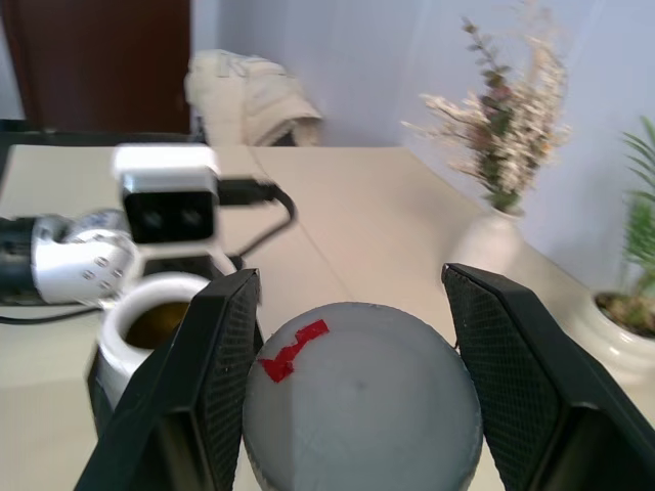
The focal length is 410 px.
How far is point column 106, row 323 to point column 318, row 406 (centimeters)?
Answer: 13.3cm.
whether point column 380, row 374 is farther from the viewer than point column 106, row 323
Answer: Nope.
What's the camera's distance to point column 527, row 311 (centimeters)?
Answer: 7.2cm.
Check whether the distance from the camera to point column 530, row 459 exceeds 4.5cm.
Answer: Yep.
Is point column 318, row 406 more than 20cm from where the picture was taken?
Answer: Nope.
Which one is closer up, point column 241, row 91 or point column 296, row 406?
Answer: Point column 296, row 406.
